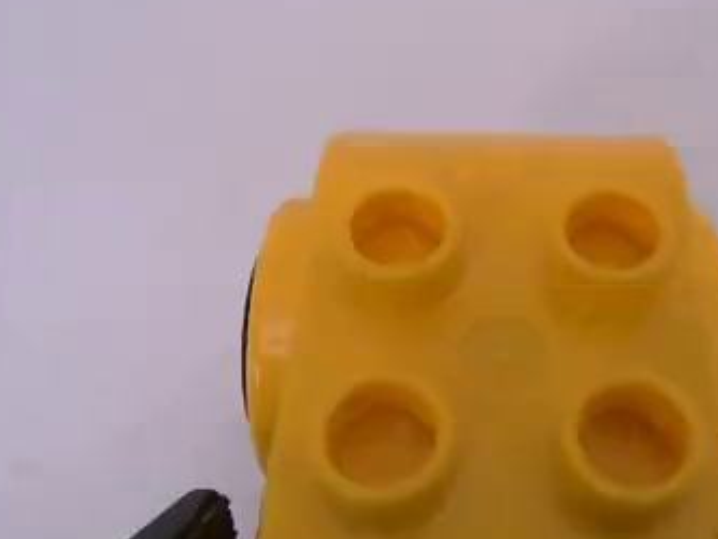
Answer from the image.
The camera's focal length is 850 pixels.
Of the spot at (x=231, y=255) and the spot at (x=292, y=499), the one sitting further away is the spot at (x=231, y=255).
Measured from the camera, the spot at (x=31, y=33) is 19.1 centimetres away.
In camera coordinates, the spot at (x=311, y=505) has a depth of 7.0 centimetres.
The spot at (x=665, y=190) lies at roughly 7.6 centimetres from the camera.
